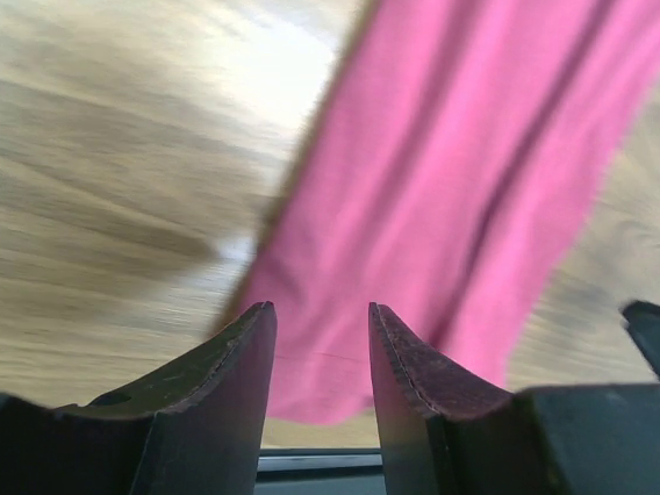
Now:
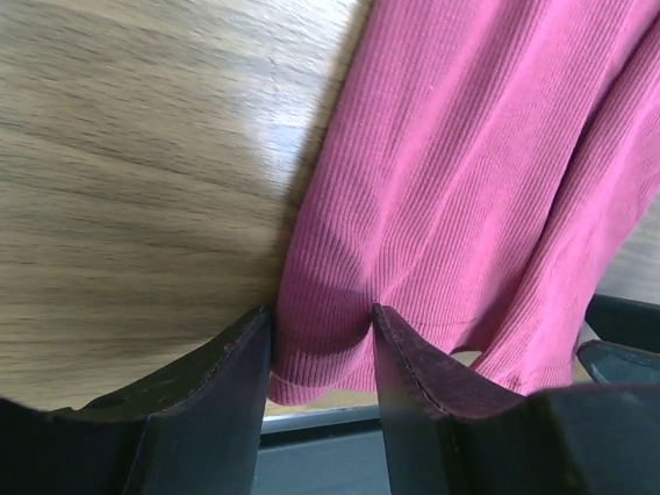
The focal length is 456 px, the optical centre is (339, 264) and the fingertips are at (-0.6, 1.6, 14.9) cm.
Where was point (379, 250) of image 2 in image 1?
[322, 294]
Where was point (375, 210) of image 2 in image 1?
[323, 260]
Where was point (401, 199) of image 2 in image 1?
[343, 255]
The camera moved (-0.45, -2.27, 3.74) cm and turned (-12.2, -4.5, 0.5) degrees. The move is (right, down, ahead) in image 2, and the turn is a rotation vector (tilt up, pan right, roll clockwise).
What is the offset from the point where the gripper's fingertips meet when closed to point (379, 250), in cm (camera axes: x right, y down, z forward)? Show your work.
Same point in image 1: (322, 294)
Lens distortion: small
Corrected for the turn = (322, 294) rotated by (12.2, 4.5, -0.5) degrees = (358, 196)
Shift in y = 196 − 250 = -54 px
Pixels from centre = 196 − 264 = -68 px
Depth = (focal length × move down − pixels from centre × move ahead) / shift = (456 × (-2.27) − (-68) × 3.74) / (-54) = (-1035.12 − (-254.32)) / (-54) = -780.8 / (-54) = 14.5 cm
Right of the camera = (x − centre x) × depth / focal length = (379 − 339) × 14.5 / 456 = 1.3 cm
Down from the camera = (y − centre y) × depth / focal length = (250 − 264) × 14.5 / 456 = -0.4 cm
From the fingertips = (right, down, depth) − fingertips = (1.3, -0.4, 14.5) − (-0.6, 1.6, 14.9) = (1.9, -2.0, -0.4) cm
Between the fingers? maybe
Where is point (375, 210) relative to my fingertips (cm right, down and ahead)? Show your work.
Same point in image 1: (323, 260)
Lens distortion: small
Corrected for the turn = (323, 260) rotated by (12.2, 4.5, -0.5) degrees = (359, 161)
Shift in y = 161 − 210 = -49 px
Pixels from centre = 161 − 264 = -103 px
Depth = (focal length × move down − pixels from centre × move ahead) / shift = (456 × (-2.27) − (-103) × 3.74) / (-49) = (-1035.12 − (-385.22)) / (-49) = -649.9 / (-49) = 13.3 cm
Right of the camera = (x − centre x) × depth / focal length = (375 − 339) × 13.3 / 456 = 1.1 cm
Down from the camera = (y − centre y) × depth / focal length = (210 − 264) × 13.3 / 456 = -1.6 cm
From the fingertips = (right, down, depth) − fingertips = (1.1, -1.6, 13.3) − (-0.6, 1.6, 14.9) = (1.7, -3.2, -1.6) cm
Between the fingers? no
